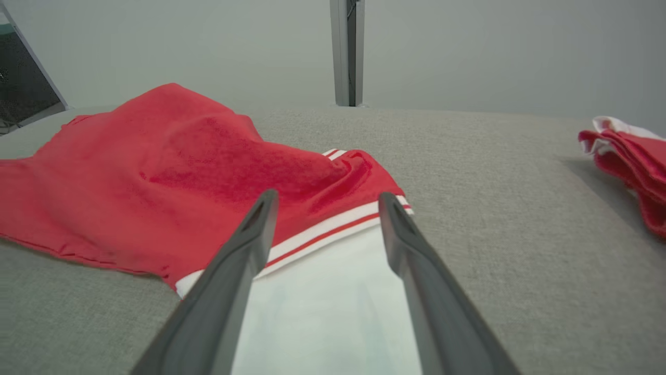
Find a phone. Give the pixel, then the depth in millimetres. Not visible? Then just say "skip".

skip

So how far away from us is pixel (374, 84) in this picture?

630 millimeters

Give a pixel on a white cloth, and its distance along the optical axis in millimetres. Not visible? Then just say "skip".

(322, 312), 138 millimeters

